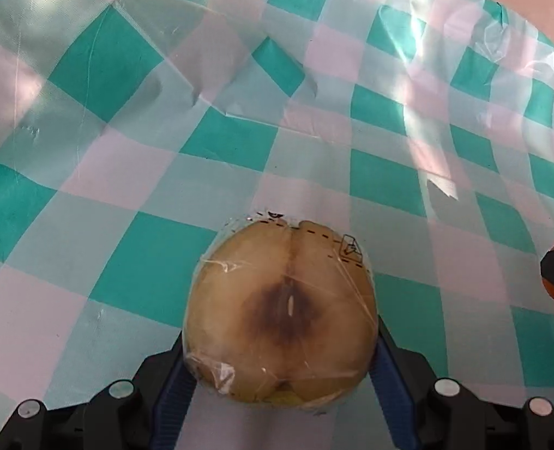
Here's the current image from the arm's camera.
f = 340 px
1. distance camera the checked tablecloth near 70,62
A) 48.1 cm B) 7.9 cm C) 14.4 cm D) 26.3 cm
C
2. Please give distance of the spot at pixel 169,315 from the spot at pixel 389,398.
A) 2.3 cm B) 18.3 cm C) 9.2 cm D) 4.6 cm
C
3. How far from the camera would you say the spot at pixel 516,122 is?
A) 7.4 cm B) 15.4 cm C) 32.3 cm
C
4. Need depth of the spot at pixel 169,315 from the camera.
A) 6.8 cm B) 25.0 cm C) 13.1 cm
C
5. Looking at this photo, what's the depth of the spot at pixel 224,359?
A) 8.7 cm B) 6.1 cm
A
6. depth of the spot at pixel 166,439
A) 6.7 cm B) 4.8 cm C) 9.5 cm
A
